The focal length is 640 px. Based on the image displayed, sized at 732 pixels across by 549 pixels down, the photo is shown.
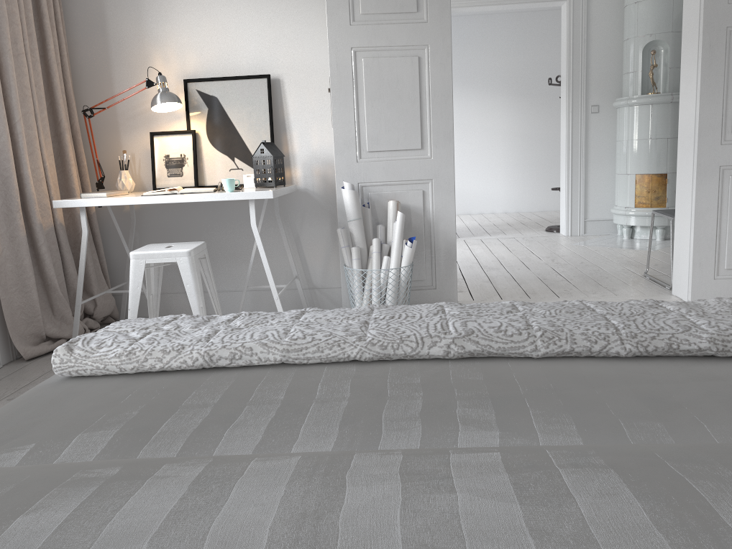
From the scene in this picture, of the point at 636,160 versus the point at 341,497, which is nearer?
the point at 341,497

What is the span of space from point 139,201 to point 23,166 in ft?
1.94

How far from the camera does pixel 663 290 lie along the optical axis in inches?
157

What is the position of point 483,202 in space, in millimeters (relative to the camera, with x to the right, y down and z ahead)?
(1728, -1062, 9369)

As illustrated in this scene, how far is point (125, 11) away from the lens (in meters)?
3.57

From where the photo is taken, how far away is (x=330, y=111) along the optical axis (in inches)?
142

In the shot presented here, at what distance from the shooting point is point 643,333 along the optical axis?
1091 millimetres

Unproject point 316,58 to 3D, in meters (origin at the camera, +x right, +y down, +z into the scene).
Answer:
(-0.28, -1.21, 3.55)

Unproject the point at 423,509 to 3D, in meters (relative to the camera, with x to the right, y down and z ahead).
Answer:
(0.05, 0.20, 0.54)

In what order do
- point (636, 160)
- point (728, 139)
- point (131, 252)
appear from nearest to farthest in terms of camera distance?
point (131, 252), point (728, 139), point (636, 160)

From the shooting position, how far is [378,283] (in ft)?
11.0

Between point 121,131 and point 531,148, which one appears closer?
point 121,131

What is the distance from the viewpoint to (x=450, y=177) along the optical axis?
3.57 metres

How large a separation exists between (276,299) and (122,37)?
179 cm

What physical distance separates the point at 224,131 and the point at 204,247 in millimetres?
788

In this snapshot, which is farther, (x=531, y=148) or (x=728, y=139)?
(x=531, y=148)

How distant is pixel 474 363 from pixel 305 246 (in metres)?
2.75

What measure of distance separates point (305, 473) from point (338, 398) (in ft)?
1.07

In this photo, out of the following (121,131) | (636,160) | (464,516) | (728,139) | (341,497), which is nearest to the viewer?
(464,516)

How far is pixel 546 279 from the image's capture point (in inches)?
177

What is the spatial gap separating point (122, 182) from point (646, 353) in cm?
322

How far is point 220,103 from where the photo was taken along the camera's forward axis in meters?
3.58

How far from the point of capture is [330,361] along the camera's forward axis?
3.64 feet
